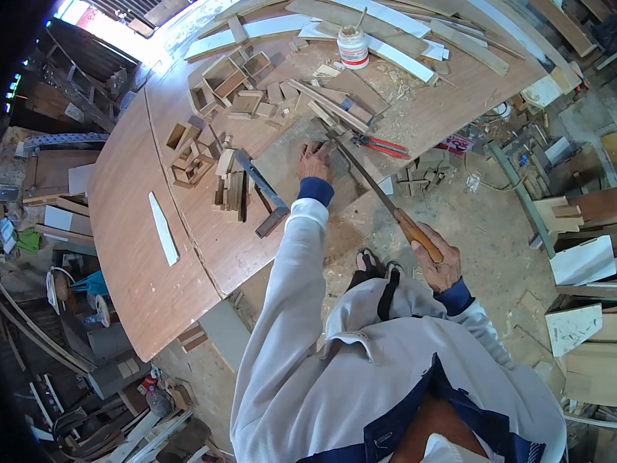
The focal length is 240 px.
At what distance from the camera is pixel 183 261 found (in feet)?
2.395

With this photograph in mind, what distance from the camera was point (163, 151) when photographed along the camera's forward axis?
0.769 metres

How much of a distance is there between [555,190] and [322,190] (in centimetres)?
159.5

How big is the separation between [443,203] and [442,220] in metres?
0.098

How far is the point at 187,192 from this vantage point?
732mm

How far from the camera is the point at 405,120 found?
530 millimetres

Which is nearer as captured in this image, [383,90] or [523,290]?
[383,90]

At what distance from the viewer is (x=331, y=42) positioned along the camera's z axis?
597mm

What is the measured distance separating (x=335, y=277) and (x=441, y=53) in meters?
1.206

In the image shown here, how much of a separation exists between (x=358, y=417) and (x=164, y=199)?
0.877m

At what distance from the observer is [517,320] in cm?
104.0

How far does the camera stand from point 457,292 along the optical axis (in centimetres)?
33.6

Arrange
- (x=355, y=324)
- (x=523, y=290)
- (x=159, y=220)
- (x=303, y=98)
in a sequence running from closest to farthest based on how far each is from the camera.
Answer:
(x=355, y=324) → (x=303, y=98) → (x=159, y=220) → (x=523, y=290)

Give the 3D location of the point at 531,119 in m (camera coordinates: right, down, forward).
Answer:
(1.392, -0.767, 0.877)

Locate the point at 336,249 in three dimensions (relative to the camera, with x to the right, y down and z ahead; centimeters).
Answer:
(15.6, 10.4, 134.3)

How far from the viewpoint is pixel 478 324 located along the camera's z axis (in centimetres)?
31.5

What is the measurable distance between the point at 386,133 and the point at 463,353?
1.708ft

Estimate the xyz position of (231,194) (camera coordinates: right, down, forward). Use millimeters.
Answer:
(-211, -101, 613)

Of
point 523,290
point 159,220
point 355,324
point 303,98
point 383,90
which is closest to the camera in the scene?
point 355,324

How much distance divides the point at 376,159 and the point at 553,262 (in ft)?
5.082

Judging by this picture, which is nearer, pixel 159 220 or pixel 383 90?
pixel 383 90

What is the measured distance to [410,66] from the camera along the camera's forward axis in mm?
486
